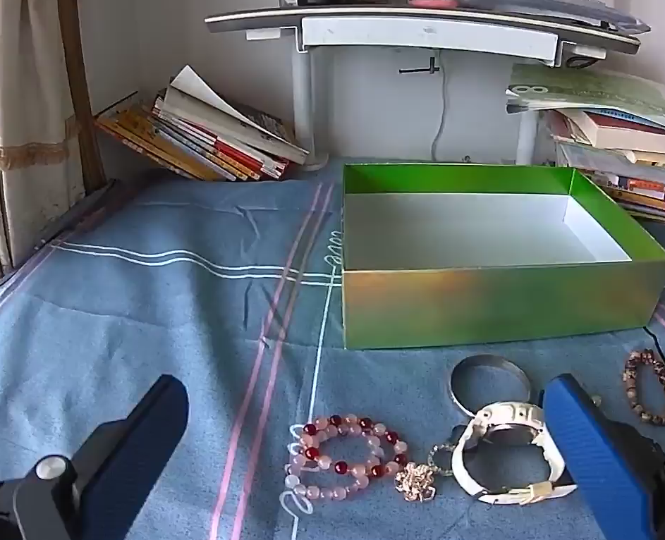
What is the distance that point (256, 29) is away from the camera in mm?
392

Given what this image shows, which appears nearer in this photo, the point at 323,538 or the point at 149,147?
the point at 323,538

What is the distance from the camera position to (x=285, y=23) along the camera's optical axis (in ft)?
1.225

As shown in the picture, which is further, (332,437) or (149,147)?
(149,147)

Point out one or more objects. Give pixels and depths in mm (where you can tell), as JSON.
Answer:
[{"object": "silver bangle", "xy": [489, 379]}, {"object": "white watch", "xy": [509, 459], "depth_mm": 236}, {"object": "brown bead bracelet", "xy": [651, 386]}, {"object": "small white shelf", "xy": [421, 25], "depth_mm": 346}, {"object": "gold charm", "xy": [419, 481], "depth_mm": 225}, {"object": "empty green box", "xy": [498, 293], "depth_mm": 293}]

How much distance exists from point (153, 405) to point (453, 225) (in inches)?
17.18

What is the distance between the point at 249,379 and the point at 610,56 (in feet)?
2.404

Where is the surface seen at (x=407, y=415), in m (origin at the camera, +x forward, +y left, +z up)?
(0.274, -0.048, -0.097)

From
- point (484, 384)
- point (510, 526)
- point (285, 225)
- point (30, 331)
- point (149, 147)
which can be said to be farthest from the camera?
point (149, 147)

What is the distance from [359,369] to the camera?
0.313 metres

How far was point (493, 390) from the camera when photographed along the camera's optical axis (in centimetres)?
28.4

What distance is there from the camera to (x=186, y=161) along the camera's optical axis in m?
0.597

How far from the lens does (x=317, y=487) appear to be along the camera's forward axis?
23.1 cm

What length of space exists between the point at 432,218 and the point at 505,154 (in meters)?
0.314

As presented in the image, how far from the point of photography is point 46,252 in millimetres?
464

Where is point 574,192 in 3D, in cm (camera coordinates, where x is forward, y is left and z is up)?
(44.8, -28.3, 9.0)

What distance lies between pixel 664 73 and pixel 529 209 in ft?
1.513

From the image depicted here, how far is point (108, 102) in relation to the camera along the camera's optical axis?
589 mm
